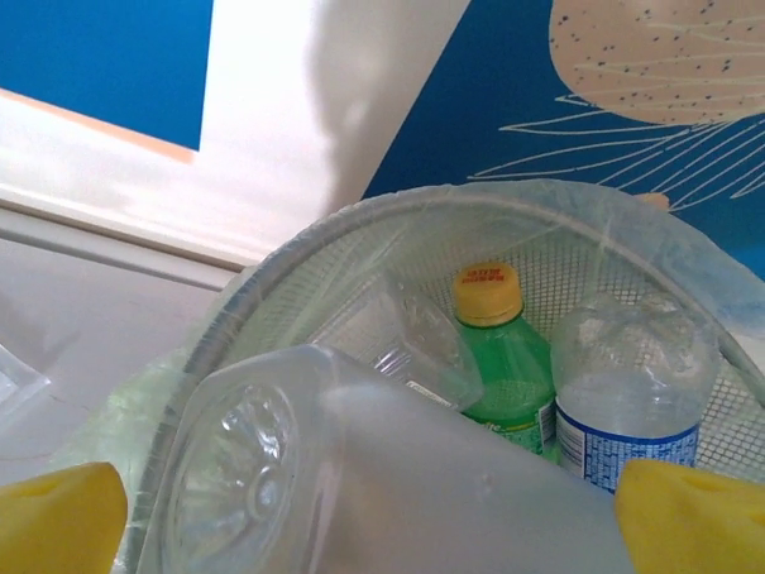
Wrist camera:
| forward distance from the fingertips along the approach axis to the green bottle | 12.7 cm. |
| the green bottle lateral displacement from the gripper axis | Right: 7.3 cm. |
